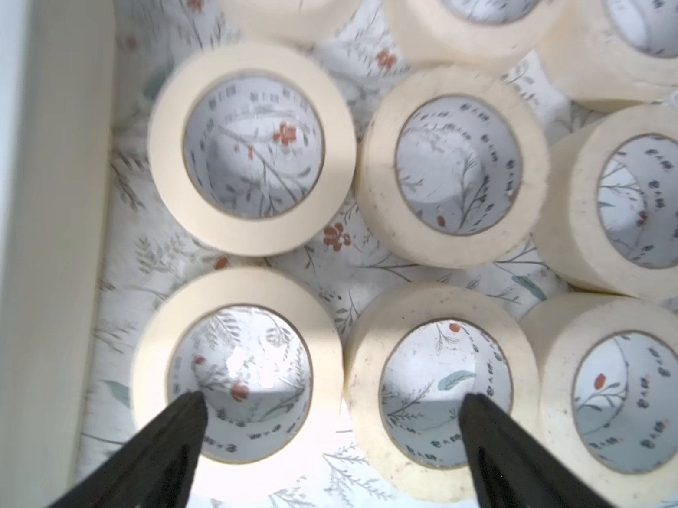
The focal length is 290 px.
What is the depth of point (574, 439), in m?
0.176
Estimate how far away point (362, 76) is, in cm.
21.4
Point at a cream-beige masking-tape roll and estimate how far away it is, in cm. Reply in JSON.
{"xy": [240, 339], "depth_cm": 19.8}
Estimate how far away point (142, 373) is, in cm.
16.2
